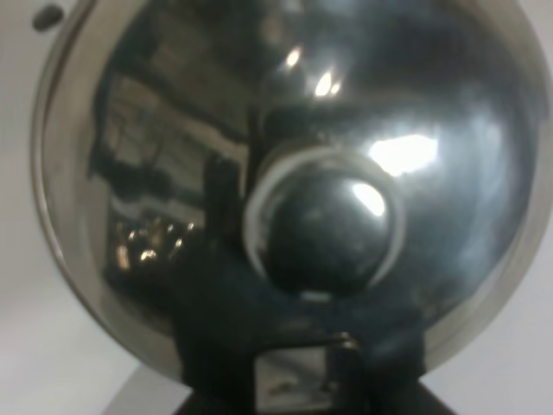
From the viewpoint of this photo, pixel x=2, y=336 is 0.24 m away.
